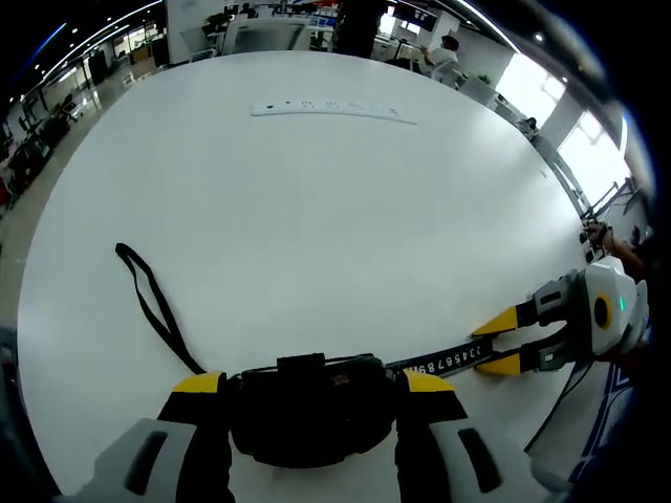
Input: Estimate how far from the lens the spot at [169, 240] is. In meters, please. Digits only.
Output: 0.175
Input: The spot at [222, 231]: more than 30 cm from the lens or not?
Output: No
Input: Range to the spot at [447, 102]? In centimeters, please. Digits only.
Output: 43.8
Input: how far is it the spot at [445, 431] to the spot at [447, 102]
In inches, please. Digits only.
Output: 29.2
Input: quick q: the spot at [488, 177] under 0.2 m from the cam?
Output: No
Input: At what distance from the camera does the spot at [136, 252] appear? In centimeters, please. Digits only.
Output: 16.6
